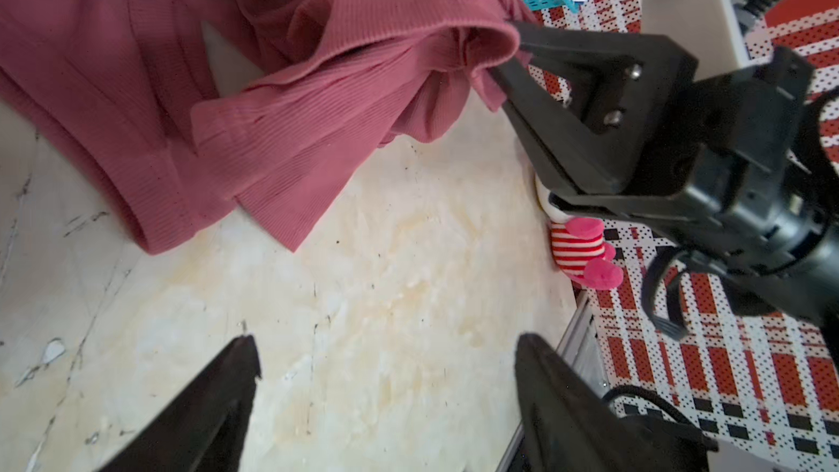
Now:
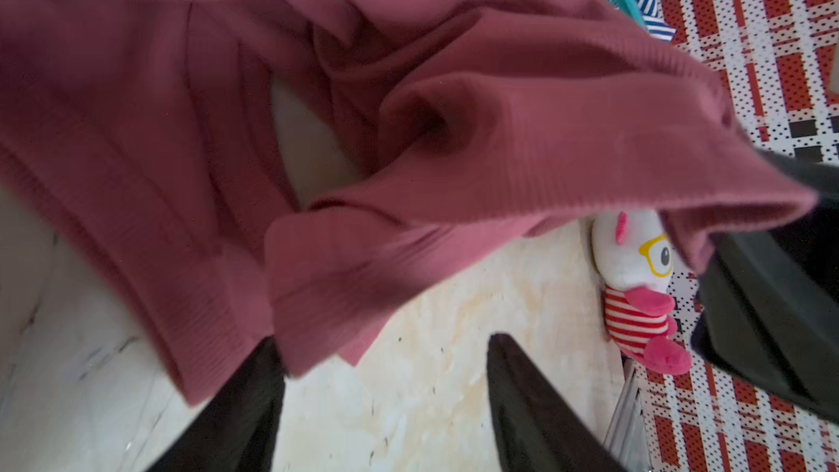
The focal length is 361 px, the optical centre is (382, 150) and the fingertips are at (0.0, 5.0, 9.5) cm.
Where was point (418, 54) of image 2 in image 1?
out of view
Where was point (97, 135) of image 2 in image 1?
[62, 62]
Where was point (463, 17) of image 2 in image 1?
out of view
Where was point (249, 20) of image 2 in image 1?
out of view
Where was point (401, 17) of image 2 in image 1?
out of view
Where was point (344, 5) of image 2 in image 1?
out of view
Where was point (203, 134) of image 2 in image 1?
[148, 67]
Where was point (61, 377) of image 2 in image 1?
[51, 233]
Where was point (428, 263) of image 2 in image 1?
[305, 115]
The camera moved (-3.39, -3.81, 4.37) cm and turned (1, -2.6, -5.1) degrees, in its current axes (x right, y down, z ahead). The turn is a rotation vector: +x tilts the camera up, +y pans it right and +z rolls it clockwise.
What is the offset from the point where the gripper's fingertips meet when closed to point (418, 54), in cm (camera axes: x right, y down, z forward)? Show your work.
In image 1: out of view, so can't triangulate
Depth by eye ≈ 12.7 cm
Right of the camera ≈ 1.3 cm
Down from the camera ≈ -3.2 cm
Offset = (right, down, depth) - fingertips = (1.3, -3.2, 12.7) - (0.0, 5.0, 9.5) = (1.3, -8.2, 3.2) cm
Is that point where the fingertips would close? no
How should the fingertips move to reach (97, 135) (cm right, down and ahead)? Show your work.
In image 1: (62, 62)
Lens distortion: small
With the camera's turn undone = (62, 62) rotated by (-1, 2.6, 5.1) degrees = (100, 46)
Parallax in y = 46 - 135 = -89 px
Pixels from centre = 46 - 150 = -104 px
Depth = (focal length * move down - pixels from centre * move ahead) / parallax = (361 * (-3.81) - (-104) * 4.37) / (-89) = (-1375.41 - (-454.48)) / (-89) = -920.93 / (-89) = 10.3 cm
Right of the camera = (x - centre x) * depth / focal length = (97 - 382) * 10.3 / 361 = -8.1 cm
Down from the camera = (y - centre y) * depth / focal length = (135 - 150) * 10.3 / 361 = -0.4 cm
Offset = (right, down, depth) - fingertips = (-8.1, -0.4, 10.3) - (0.0, 5.0, 9.5) = (-8.1, -5.4, 0.8) cm
Is that point where the fingertips would close? no
